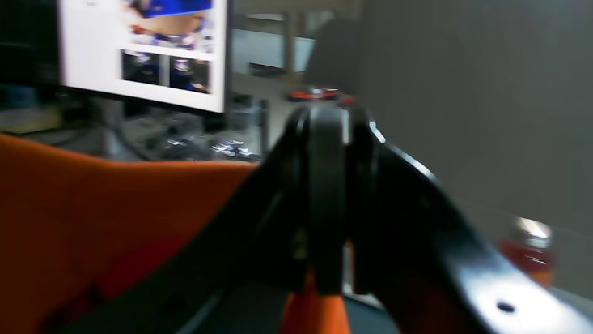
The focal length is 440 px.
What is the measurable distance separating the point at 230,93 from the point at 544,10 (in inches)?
20.50

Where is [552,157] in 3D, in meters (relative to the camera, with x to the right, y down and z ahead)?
(0.345, -0.012, 0.566)

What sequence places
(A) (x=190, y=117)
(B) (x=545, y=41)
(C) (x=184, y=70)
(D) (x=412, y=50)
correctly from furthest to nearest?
(A) (x=190, y=117), (C) (x=184, y=70), (D) (x=412, y=50), (B) (x=545, y=41)

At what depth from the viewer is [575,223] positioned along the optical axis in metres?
0.572

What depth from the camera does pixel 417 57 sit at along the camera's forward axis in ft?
2.133

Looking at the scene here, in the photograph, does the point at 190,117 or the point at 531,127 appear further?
the point at 190,117

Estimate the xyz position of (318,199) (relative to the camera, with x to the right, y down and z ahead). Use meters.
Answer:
(0.005, 0.007, 0.095)

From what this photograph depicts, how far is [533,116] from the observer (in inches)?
22.31

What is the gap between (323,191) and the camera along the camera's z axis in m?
0.095

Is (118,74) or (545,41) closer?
(545,41)

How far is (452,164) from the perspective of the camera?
661 millimetres

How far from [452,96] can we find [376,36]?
0.155 meters

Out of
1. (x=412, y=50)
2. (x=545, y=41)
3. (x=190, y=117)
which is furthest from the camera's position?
(x=190, y=117)

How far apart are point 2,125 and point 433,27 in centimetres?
107.6

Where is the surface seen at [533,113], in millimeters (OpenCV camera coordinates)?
(321, -71, 566)

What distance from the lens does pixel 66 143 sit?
1098 millimetres

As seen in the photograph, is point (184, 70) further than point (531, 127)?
Yes

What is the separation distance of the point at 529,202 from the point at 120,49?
776mm

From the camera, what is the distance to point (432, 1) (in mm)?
612

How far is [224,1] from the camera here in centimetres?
75.8

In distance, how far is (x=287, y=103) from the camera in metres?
1.414

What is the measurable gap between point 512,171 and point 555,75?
144 mm

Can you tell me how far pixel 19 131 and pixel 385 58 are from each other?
36.85 inches
